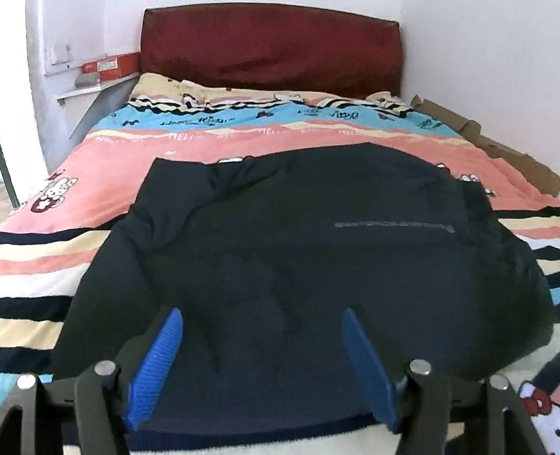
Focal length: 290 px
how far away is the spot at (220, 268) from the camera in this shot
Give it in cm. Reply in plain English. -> It's roughly 20.9 cm from the lens.
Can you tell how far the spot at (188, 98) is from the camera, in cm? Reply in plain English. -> 120.1 cm from the camera.
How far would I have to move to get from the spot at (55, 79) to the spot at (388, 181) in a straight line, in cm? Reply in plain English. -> That's roughly 136.2 cm.
